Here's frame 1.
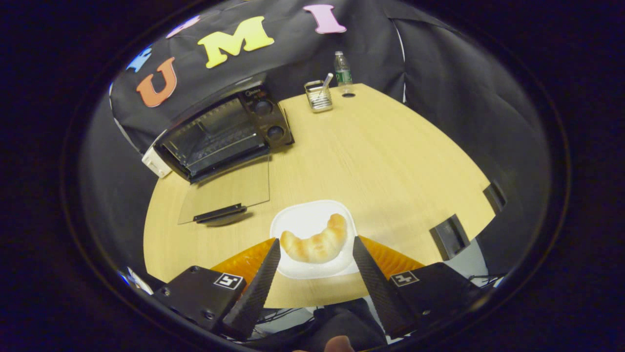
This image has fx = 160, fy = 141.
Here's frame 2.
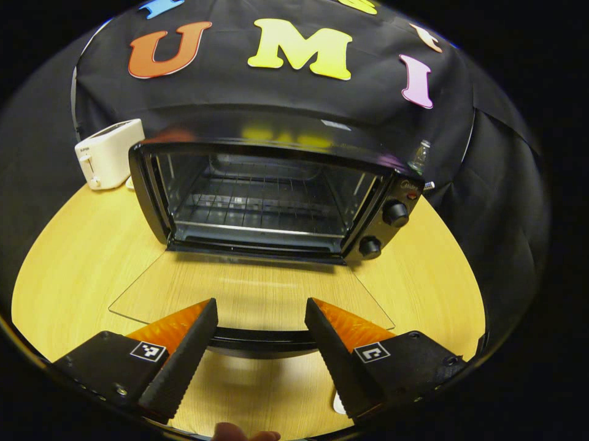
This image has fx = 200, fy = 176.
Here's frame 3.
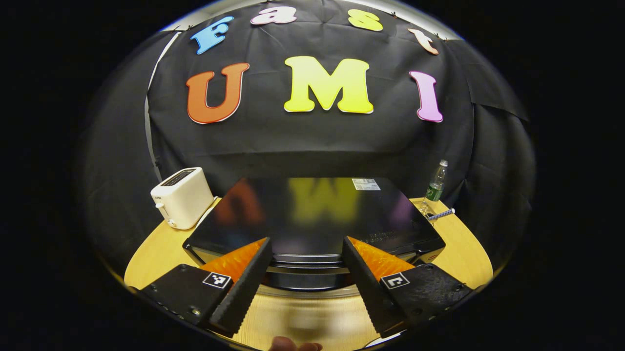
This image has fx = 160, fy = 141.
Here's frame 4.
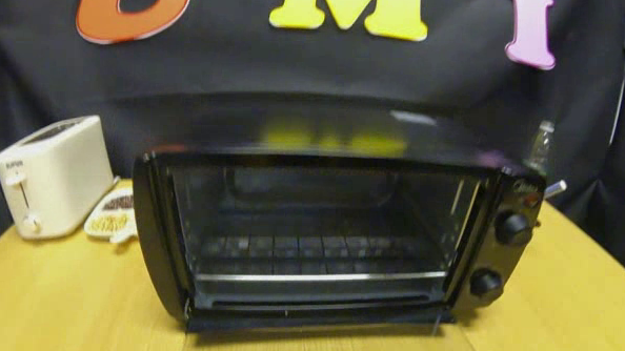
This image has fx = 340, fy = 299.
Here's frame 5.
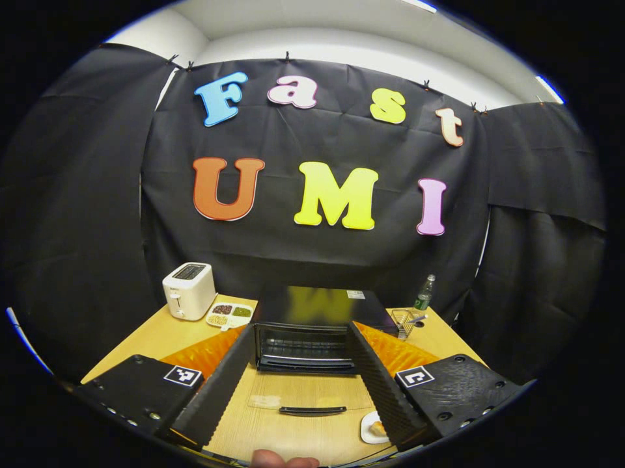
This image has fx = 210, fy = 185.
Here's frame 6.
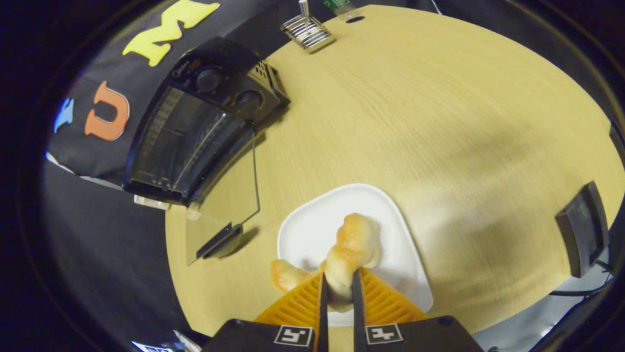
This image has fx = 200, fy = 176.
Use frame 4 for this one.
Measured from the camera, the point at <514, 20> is 0.618 m away.
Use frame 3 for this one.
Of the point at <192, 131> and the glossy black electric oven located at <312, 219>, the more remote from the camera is the point at <192, 131>.
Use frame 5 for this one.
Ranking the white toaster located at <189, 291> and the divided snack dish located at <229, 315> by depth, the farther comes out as the divided snack dish.
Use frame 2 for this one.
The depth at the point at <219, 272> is 0.251 m.
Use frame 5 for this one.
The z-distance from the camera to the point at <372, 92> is 0.731 m.
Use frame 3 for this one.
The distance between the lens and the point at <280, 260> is 0.129 m.
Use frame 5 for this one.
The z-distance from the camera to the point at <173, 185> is 0.718 m.
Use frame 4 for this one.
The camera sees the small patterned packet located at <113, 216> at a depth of 0.438 m.
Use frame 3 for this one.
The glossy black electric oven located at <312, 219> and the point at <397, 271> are 0.125 m apart.
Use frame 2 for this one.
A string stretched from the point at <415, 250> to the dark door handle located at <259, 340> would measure 0.376 m.
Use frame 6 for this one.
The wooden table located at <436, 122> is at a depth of 0.152 m.
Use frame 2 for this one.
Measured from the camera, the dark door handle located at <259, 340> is 0.123 m away.
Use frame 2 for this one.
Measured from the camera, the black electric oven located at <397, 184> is 0.189 m away.
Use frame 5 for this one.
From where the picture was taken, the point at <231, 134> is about 0.747 m away.
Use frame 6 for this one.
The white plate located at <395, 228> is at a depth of 0.141 m.
